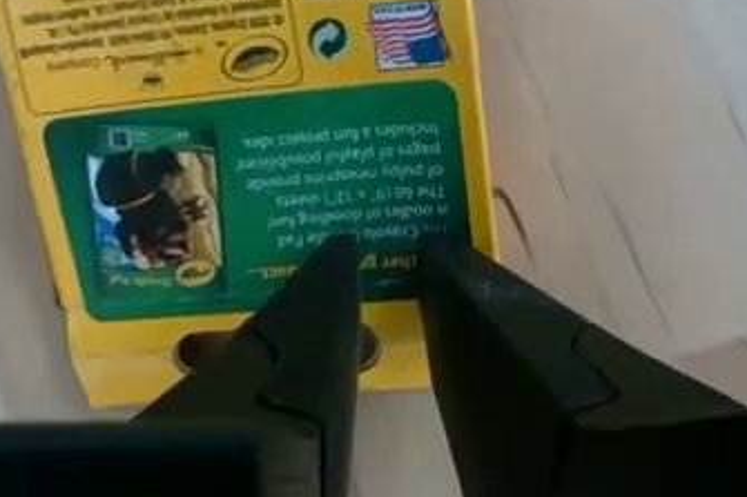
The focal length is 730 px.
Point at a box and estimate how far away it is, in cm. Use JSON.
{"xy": [237, 45], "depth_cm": 10.1}
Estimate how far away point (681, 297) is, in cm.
10.5
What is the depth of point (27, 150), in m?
0.108
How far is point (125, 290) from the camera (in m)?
0.109
